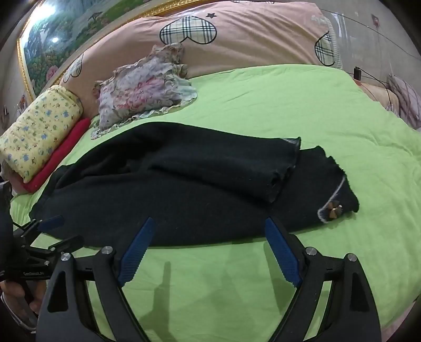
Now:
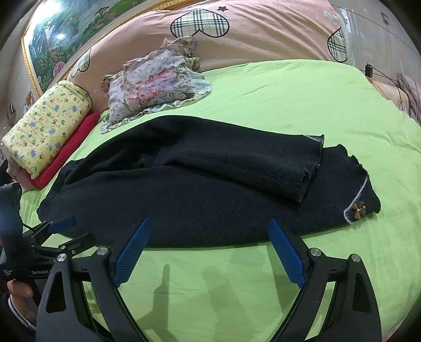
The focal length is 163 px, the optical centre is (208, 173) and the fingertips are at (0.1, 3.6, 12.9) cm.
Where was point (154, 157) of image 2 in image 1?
[139, 162]
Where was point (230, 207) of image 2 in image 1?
[204, 208]
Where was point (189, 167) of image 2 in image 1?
[170, 172]
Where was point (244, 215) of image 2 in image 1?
[217, 216]
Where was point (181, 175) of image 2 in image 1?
[162, 179]
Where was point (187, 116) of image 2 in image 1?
[171, 123]
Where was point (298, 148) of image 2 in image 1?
[274, 151]
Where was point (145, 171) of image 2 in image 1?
[131, 175]
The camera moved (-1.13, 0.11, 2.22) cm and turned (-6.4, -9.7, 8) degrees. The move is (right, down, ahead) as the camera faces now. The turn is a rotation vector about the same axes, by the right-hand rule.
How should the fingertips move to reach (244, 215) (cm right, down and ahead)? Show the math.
Match in image 1: (217, 216)
Lens distortion: too large to triangulate
Depth by eye: about 14.5 cm
Right of the camera: about 3.3 cm
Down from the camera: about 3.9 cm
Offset = (right, down, depth) - fingertips = (3.3, 3.9, 14.5) - (0.1, 3.6, 12.9) = (3.2, 0.3, 1.6) cm
Is that point where the fingertips would close? maybe
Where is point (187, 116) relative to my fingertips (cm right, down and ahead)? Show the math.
Match in image 1: (171, 123)
Lens distortion: small
Corrected for the turn = (171, 123) rotated by (6.4, 9.7, -8) degrees = (190, 108)
Parallax in y = 108 - 116 = -8 px, too small to triangulate
Depth by eye: about 28.7 cm
Right of the camera: about -4.0 cm
Down from the camera: about -10.5 cm
Offset = (right, down, depth) - fingertips = (-4.0, -10.5, 28.7) - (0.1, 3.6, 12.9) = (-4.1, -14.1, 15.8) cm
Is that point where the fingertips would close? no
